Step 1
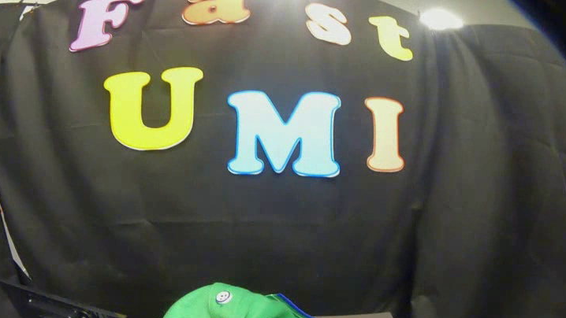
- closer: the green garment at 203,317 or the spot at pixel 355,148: the green garment at 203,317
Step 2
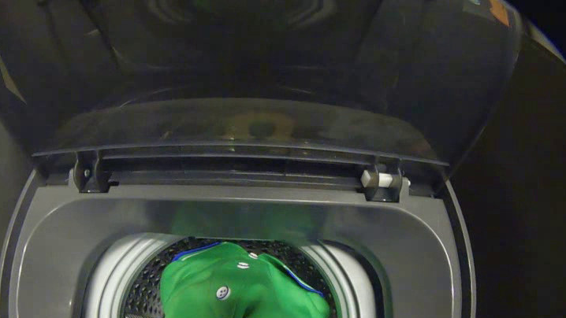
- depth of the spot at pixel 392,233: 18.9 cm
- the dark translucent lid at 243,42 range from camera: 11.5 cm
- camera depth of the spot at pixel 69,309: 12.6 cm
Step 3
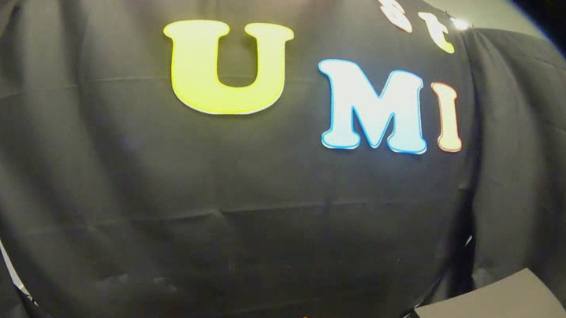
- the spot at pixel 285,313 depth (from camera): 68.2 cm
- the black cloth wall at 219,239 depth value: 60.7 cm
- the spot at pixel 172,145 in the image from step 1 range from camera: 77.6 cm
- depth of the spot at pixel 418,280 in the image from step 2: 16.5 cm
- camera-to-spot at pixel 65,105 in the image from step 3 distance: 40.8 cm
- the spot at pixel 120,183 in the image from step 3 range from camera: 49.5 cm
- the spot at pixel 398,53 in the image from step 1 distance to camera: 89.1 cm
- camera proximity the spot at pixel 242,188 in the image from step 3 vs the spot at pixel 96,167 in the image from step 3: the spot at pixel 96,167 in the image from step 3
